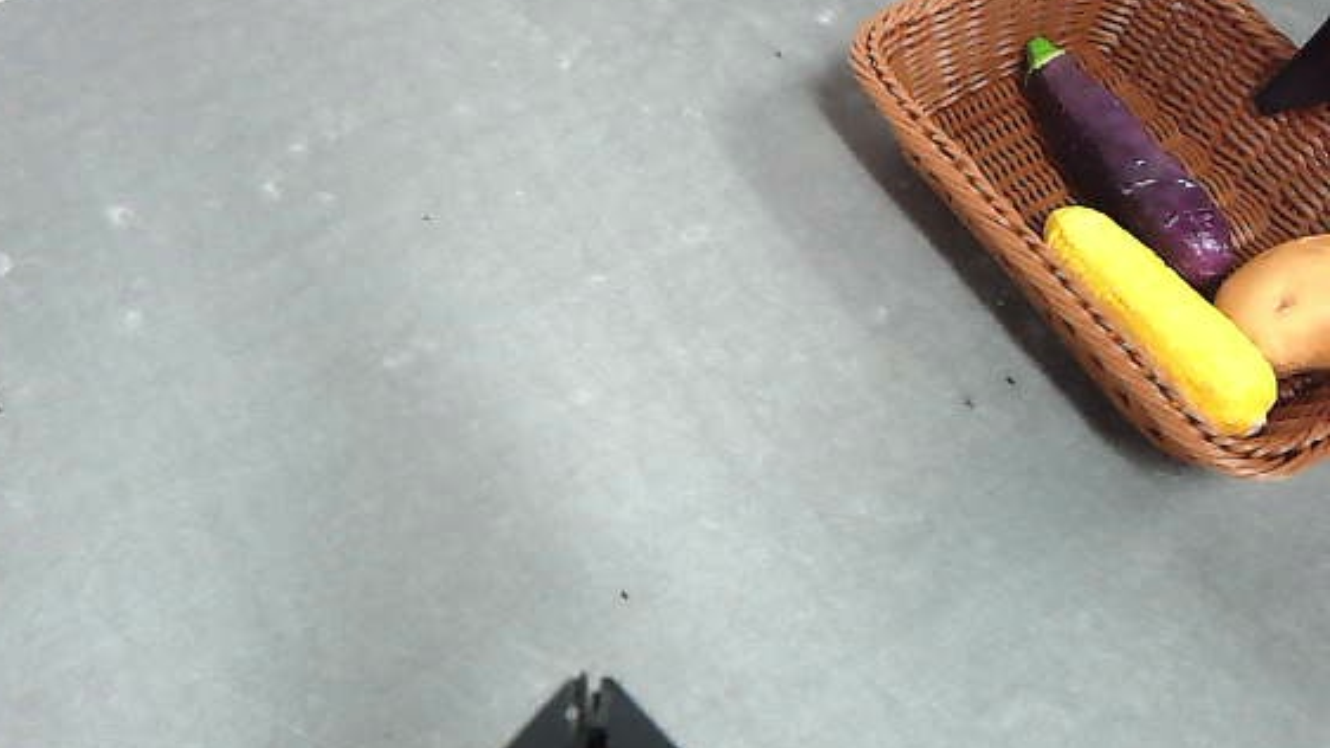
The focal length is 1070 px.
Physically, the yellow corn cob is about 12.9 centimeters in length.
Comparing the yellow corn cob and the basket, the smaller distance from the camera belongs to the yellow corn cob.
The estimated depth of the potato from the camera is 46.3 centimeters.
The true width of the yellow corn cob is 3.6 centimeters.
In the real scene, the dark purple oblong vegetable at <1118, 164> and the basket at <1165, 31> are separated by 10.0 centimeters, point to point.
